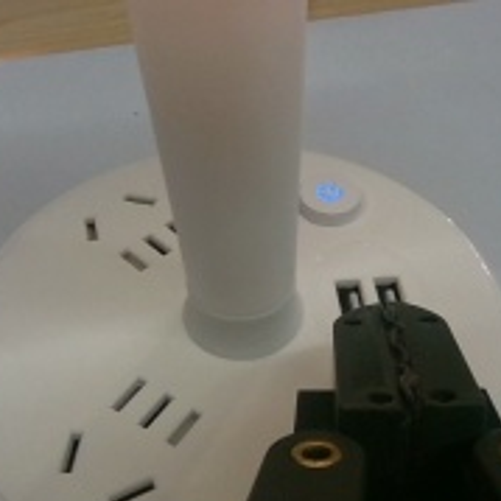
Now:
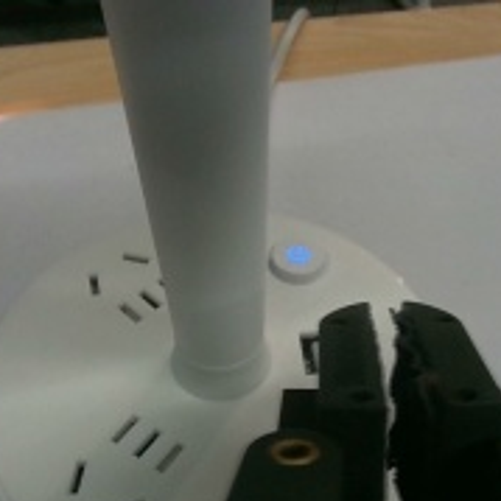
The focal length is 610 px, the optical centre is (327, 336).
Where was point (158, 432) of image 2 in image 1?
[169, 398]
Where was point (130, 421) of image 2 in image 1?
[134, 385]
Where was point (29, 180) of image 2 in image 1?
[22, 127]
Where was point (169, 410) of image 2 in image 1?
[181, 371]
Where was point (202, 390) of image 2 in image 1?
[221, 347]
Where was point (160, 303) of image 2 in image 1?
[170, 249]
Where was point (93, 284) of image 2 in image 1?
[90, 228]
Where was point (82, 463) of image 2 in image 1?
[77, 436]
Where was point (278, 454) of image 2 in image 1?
on the gripper
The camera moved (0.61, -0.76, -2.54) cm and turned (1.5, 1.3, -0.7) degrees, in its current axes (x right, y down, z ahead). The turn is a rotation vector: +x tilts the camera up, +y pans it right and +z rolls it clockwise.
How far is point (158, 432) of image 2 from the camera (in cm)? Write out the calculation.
Same point in image 1: (169, 398)
Lens distortion: small
Without the rotation = (169, 398) rotated by (-1.5, -1.3, 0.7) degrees = (153, 413)
Shift in y = 413 - 432 = -19 px
Pixels from centre = 413 - 336 = 77 px
Depth = (focal length * move down - pixels from centre * move ahead) / shift = (610 * (-0.76) - 77 * (-2.54)) / (-19) = (-463.6 - (-195.58)) / (-19) = -268.02 / (-19) = 14.1 cm
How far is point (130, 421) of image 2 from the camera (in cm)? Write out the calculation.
Same point in image 1: (134, 385)
Lens distortion: small
Without the rotation = (134, 385) rotated by (-1.5, -1.3, 0.7) degrees = (117, 399)
Shift in y = 399 - 421 = -22 px
Pixels from centre = 399 - 336 = 63 px
Depth = (focal length * move down - pixels from centre * move ahead) / shift = (610 * (-0.76) - 63 * (-2.54)) / (-22) = (-463.6 - (-160.02)) / (-22) = -303.58 / (-22) = 13.8 cm
